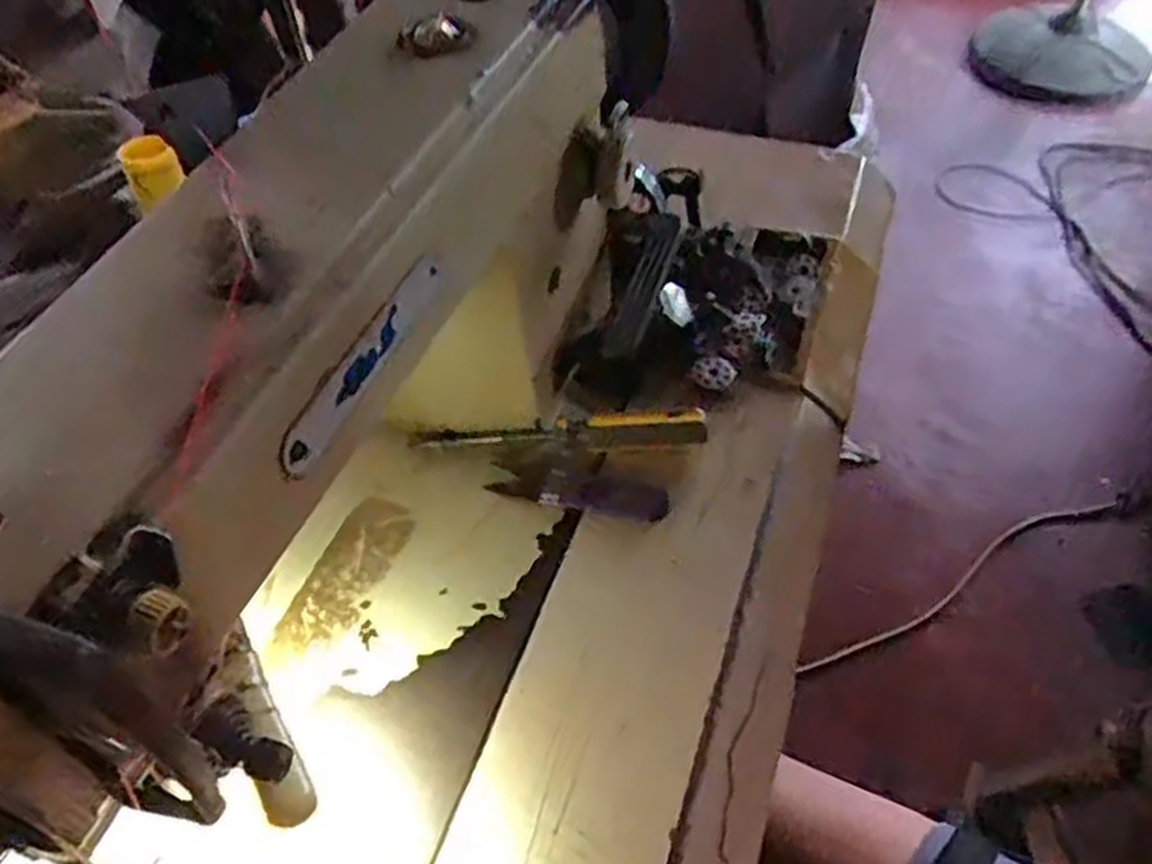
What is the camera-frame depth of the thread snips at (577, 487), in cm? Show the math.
Opposite edges: (488, 485), (667, 515)
True size across the line of sight ≈ 10.0 cm
Size in the image = √((667 - 488)² + (515 - 485)²) = 181 px
Focal length ≈ 890 px
Distance = focal length × true size / size in the image = 890 × 10.0 / 181 = 49.2 cm
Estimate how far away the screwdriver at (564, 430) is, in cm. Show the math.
Opposite edges: (410, 443), (706, 424)
True size across the line of sight ≈ 16.8 cm
Size in the image = √((706 - 410)² + (443 - 424)²) = 297 px
Distance = focal length × true size / size in the image = 890 × 16.8 / 297 = 50.3 cm
